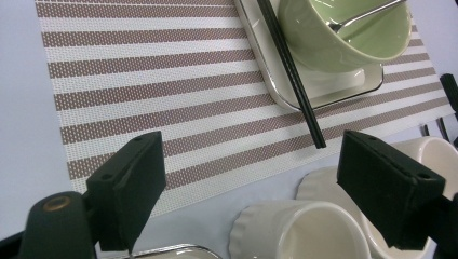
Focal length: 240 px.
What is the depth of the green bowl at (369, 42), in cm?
20.7
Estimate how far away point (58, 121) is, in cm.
14.9
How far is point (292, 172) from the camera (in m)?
0.204
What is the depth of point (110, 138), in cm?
15.8
